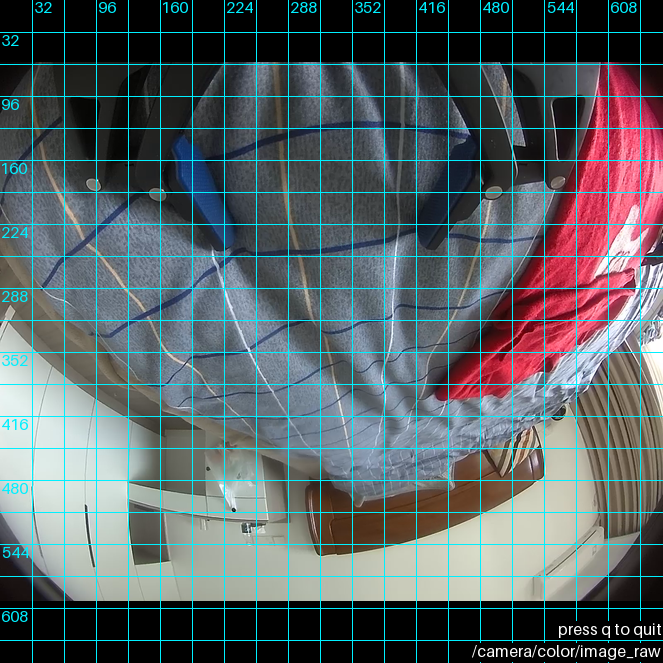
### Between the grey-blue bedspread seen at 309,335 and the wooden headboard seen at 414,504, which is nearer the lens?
In the comparison between the wooden headboard seen at 414,504 and the grey-blue bedspread seen at 309,335, the closer to the camera is the grey-blue bedspread.

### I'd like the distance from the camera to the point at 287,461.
The photo places the point at 287,461 at a depth of 0.789 m.

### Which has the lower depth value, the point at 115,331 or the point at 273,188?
Of the point at 115,331 and the point at 273,188, the lower depth value goes to the point at 273,188.

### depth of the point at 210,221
In camera coordinates, the point at 210,221 has a depth of 0.077 m.

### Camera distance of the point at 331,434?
The scene depth at the point at 331,434 is 0.256 m.

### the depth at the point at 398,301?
The estimated depth of the point at 398,301 from the camera is 0.139 m.

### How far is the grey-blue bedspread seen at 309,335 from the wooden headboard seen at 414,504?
distance from the grey-blue bedspread seen at 309,335 to the wooden headboard seen at 414,504 is roughly 1.660 m

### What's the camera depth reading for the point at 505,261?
The point at 505,261 lies at roughly 0.120 m from the camera.

